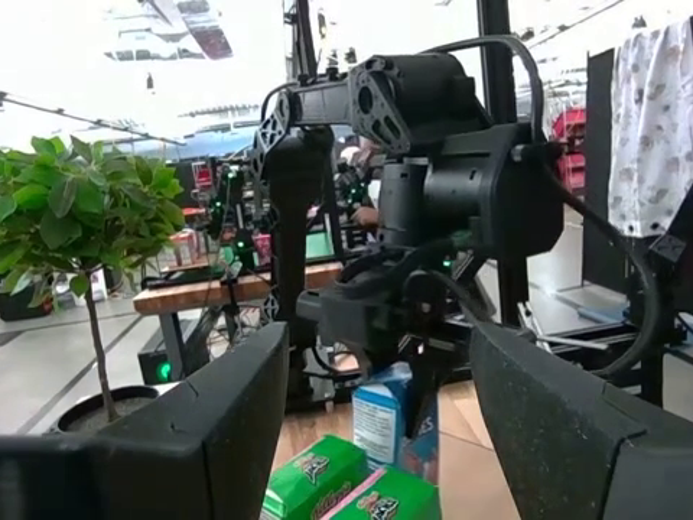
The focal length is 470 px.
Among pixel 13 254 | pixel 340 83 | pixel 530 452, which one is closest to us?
pixel 530 452

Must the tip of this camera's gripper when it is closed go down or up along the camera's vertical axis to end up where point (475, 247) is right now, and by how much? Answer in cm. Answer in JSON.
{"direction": "up", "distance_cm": 2.7}

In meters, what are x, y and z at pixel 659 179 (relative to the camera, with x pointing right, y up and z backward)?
(1.844, 0.472, -2.748)

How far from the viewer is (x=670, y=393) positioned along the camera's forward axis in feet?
6.925

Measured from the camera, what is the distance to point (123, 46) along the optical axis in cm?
446.5

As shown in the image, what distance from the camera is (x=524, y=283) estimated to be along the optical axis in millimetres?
712

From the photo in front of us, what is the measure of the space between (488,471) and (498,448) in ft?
1.357

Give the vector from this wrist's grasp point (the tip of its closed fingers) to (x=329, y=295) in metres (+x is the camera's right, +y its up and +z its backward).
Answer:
(-0.021, -0.004, -0.211)

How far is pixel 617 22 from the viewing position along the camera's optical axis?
3.349m

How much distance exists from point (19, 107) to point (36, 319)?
217.3 centimetres

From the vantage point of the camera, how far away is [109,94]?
4.596 meters

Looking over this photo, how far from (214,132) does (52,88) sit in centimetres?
156.9

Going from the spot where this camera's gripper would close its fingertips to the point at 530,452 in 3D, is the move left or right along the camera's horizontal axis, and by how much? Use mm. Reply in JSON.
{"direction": "right", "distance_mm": 22}

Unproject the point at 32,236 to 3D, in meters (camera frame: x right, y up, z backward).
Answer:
(-0.313, 0.024, -0.460)

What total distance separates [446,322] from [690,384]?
2462mm

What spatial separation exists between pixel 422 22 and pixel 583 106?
1.989 meters

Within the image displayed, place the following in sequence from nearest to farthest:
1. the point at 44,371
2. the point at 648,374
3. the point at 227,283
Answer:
the point at 648,374 → the point at 227,283 → the point at 44,371

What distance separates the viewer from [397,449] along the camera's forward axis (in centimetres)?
32.6

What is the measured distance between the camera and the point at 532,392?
0.079 meters

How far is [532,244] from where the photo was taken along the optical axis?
278mm

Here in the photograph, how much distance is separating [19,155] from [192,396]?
52.6cm

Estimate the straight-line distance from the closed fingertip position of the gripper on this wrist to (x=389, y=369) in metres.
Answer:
0.240

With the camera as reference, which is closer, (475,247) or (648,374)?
(475,247)

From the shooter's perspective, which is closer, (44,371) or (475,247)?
(475,247)

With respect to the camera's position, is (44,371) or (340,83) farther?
(44,371)

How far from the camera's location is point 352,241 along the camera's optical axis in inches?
83.31

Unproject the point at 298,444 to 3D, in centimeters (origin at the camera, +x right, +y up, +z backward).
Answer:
(-6.5, -24.9, -62.8)
